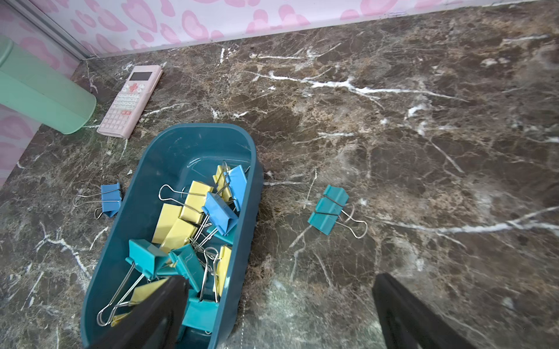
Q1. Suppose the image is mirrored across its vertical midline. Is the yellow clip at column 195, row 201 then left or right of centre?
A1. Right

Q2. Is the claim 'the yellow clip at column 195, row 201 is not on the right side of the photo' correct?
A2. Yes

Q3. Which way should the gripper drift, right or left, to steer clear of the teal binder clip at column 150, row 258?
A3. Right

